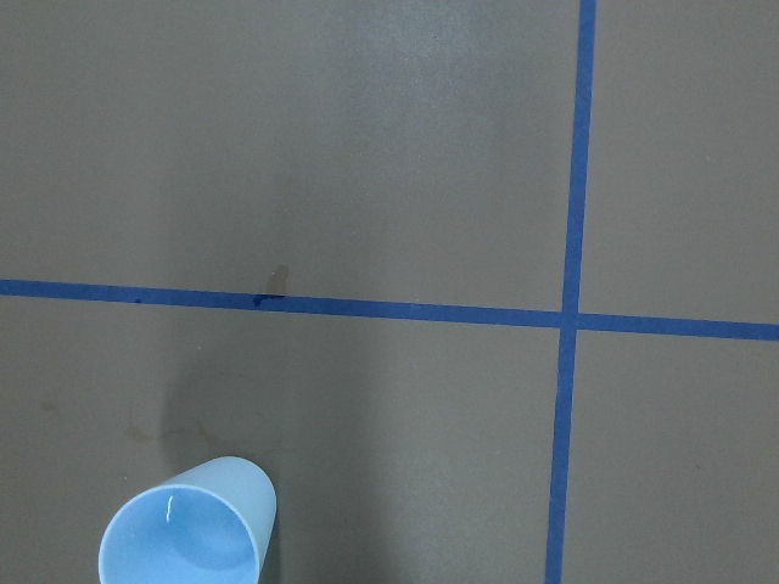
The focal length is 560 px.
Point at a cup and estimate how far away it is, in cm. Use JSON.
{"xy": [199, 528], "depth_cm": 33.4}
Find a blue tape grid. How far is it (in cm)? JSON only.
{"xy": [569, 321], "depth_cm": 34.0}
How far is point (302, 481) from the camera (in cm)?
34.5
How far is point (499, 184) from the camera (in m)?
0.340
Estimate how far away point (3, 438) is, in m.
0.350
